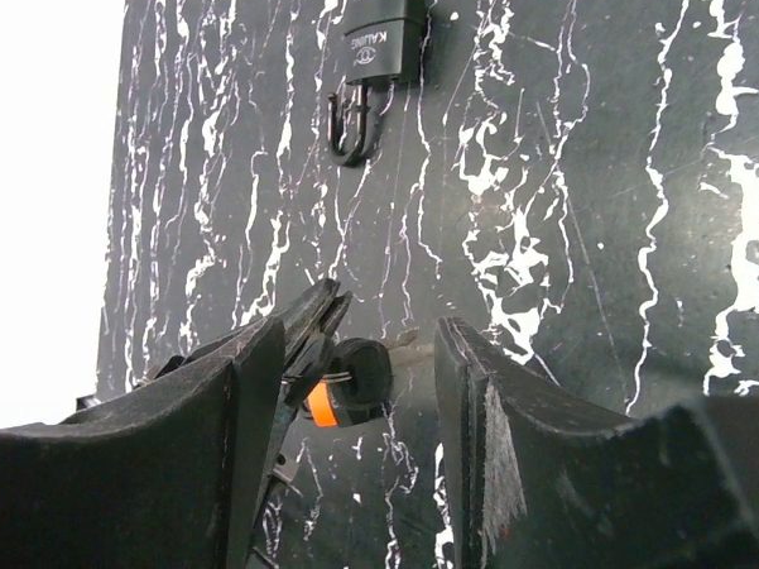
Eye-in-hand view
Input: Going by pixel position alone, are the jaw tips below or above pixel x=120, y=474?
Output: In the picture, the jaw tips are above pixel x=120, y=474.
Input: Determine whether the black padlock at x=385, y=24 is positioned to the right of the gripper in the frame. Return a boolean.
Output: True
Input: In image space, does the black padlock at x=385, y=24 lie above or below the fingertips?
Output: The black padlock at x=385, y=24 appears above the fingertips in the picture.
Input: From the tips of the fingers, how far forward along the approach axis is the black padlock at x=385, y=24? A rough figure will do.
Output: The forward offset of the black padlock at x=385, y=24 from the gripper's fingertips along the gripper's axis is 22 cm.
